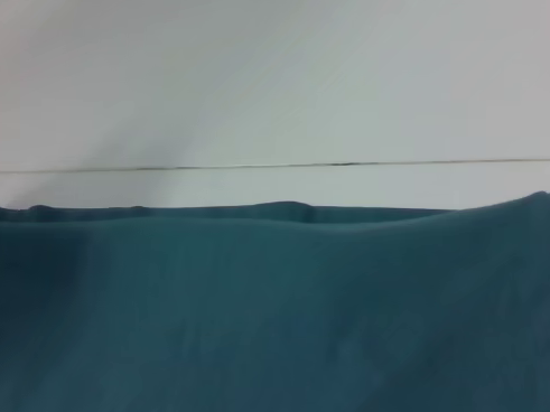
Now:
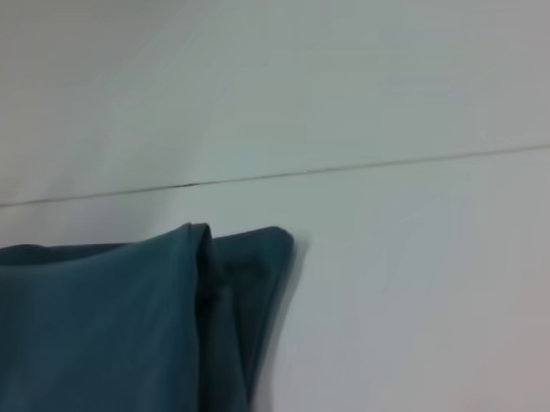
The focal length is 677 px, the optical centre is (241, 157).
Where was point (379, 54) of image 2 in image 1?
out of view
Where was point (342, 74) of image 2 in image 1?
[517, 55]
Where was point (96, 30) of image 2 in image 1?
out of view
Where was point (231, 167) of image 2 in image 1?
[393, 149]
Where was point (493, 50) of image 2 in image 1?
out of view
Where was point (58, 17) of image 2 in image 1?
out of view
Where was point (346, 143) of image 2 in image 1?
[529, 133]
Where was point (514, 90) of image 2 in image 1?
out of view
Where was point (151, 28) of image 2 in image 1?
out of view
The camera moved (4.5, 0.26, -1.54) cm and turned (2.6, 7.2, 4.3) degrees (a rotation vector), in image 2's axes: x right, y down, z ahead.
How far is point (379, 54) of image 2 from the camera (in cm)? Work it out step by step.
In image 1: out of view, so can't triangulate
Estimated depth ≈ 47.6 cm
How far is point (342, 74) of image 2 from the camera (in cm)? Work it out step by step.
In image 1: (517, 55)
Lens distortion: small
Without the rotation = (517, 55) rotated by (-2.6, -7.2, -4.3) degrees = (414, 73)
Parallax in x = 414 − 342 = 72 px
Pixels from centre = 414 − 241 = 173 px
Depth = (focal length × move right − pixels from centre × move ahead) / parallax = (677 × 4.5 − 173 × (-1.54)) / 72 = (3046.5 − (-266.42)) / 72 = 3312.92 / 72 = 46.0 cm
